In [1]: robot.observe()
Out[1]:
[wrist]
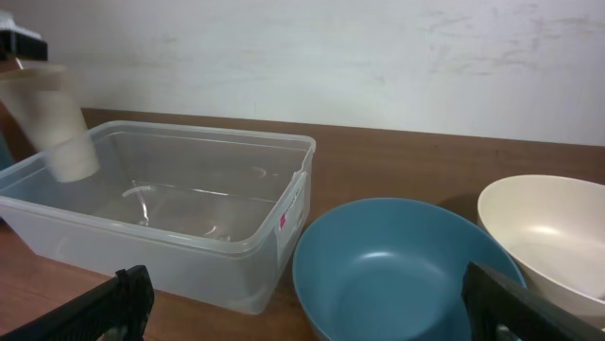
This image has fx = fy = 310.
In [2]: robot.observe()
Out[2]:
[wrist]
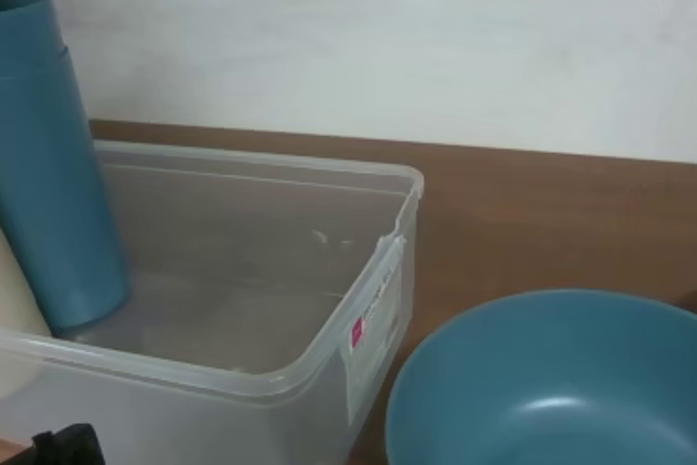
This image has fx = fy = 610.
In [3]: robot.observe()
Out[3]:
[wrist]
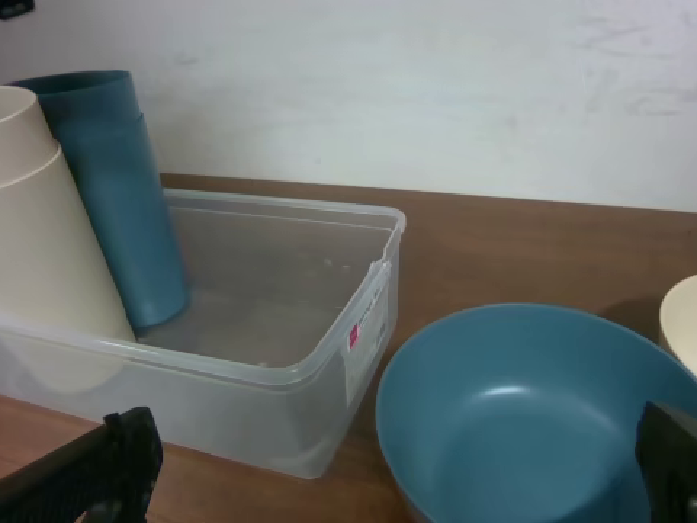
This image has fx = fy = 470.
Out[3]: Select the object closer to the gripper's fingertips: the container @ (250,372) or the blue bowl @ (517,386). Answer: The container.
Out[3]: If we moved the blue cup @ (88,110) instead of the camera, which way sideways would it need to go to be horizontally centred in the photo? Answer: Right.
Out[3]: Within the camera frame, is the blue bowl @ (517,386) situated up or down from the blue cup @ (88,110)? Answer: Down.
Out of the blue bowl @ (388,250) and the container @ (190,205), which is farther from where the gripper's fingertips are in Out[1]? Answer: The container.
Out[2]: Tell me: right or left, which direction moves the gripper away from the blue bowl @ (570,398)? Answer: Left.
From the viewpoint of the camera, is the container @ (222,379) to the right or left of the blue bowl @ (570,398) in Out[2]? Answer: Left.
